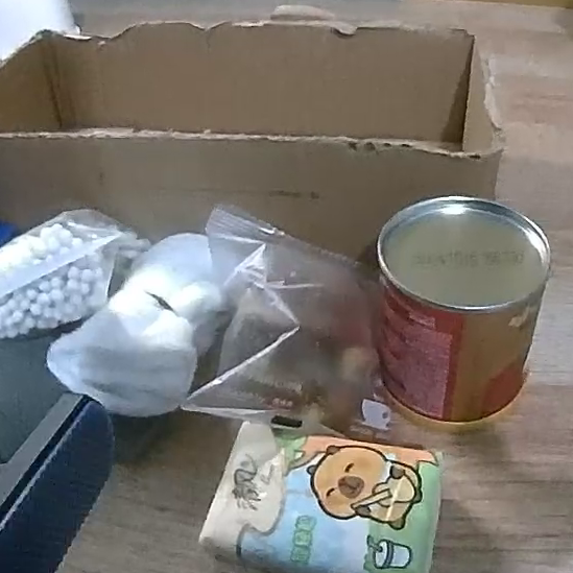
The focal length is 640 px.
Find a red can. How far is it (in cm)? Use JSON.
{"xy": [463, 326], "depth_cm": 18.6}
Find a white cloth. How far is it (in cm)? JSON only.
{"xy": [153, 331], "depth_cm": 20.9}
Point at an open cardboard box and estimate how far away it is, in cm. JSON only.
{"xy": [216, 153], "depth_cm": 23.9}
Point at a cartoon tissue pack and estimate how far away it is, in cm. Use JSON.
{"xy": [326, 508], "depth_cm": 16.6}
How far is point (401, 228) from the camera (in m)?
0.212
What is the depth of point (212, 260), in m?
0.233
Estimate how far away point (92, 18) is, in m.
0.554
